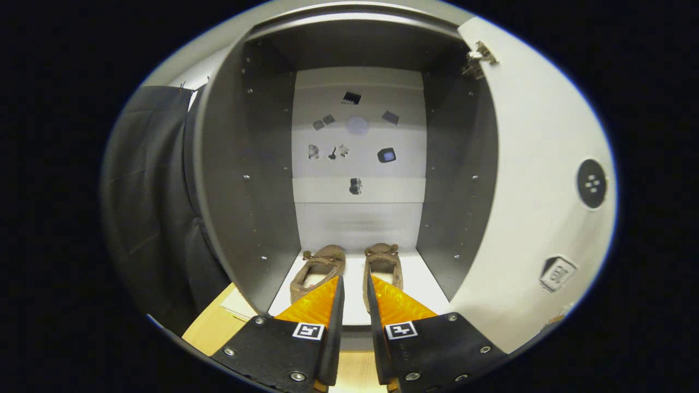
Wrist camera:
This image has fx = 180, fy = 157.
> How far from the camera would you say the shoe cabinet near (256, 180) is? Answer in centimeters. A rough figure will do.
27 cm
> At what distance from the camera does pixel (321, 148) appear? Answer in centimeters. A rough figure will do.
43 cm
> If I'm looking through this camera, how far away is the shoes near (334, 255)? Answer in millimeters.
370 mm
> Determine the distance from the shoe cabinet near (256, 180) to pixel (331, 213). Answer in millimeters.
239 mm
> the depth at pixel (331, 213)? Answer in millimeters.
470 mm
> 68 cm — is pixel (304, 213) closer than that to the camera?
yes
